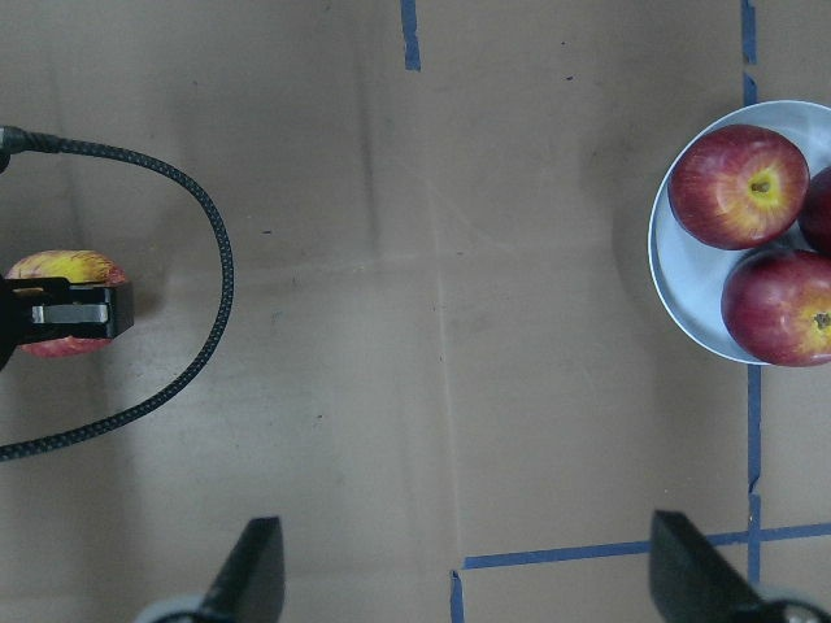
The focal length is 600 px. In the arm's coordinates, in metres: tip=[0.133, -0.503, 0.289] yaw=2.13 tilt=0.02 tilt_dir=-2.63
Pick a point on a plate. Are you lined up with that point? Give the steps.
Plate: pixel (691, 271)
Spot straight below the gripper: (436, 360)
Offset right in the image ≈ 0.185 m
Offset up in the image ≈ 0.064 m
Image right, in the arm's axes = (cos(yaw), sin(yaw)) = (cos(2.13), sin(2.13)) = (-0.531, 0.848)
Image up, in the arm's axes = (-sin(yaw), cos(yaw)) = (-0.848, -0.531)
Move = offset right · image right + offset up · image up = 0.185 · (-0.531, 0.848) + 0.064 · (-0.848, -0.531) = (-0.153, 0.123) m
Target = tip + move = (0.133, -0.503) + (-0.153, 0.123) = (-0.020, -0.380) m
Distance to move = √((-0.153)² + 0.123²) = 0.196 m
Lined up (within 0.02 m)? 0.196 ≥ 0.02, so no
